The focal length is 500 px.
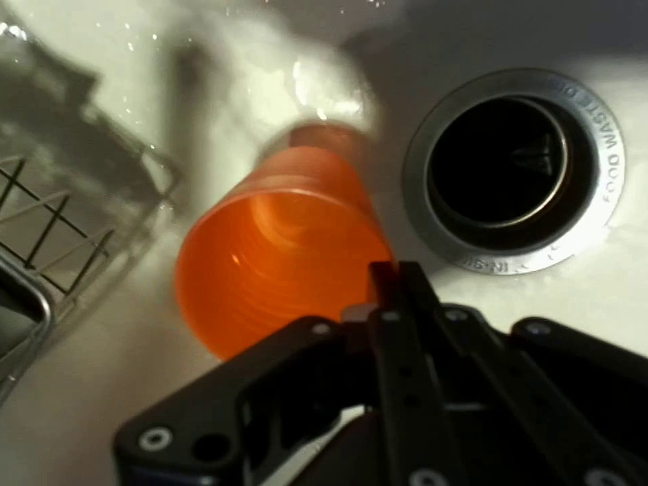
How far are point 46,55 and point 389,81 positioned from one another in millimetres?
187

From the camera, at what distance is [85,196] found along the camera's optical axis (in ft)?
0.944

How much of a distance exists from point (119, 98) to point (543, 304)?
0.270 meters

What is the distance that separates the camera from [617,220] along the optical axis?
0.904 ft

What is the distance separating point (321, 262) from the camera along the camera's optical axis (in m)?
0.233

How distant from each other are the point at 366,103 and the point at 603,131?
12.2cm

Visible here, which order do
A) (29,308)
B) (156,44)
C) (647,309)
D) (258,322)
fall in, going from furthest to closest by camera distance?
(647,309) → (156,44) → (258,322) → (29,308)

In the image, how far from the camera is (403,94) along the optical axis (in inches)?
10.42

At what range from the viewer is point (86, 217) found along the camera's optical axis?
291mm

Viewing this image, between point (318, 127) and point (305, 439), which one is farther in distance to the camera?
point (318, 127)

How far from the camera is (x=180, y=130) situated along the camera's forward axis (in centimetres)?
27.7

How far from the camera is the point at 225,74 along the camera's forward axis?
0.266 m

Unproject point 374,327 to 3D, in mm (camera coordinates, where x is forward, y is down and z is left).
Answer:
(122, 21, -12)

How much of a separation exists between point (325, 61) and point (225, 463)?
0.222 m

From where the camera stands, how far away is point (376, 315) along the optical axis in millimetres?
128

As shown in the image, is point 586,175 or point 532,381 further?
point 586,175

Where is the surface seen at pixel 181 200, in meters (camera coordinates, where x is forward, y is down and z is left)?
(0.289, -0.025, 0.085)

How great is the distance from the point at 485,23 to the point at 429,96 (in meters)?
0.042

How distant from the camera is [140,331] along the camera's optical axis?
309 millimetres

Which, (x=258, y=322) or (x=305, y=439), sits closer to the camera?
(x=305, y=439)

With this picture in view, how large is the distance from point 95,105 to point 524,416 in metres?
0.271

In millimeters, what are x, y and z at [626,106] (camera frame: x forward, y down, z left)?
(256, -69, -151)

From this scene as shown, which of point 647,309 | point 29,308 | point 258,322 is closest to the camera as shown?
point 29,308
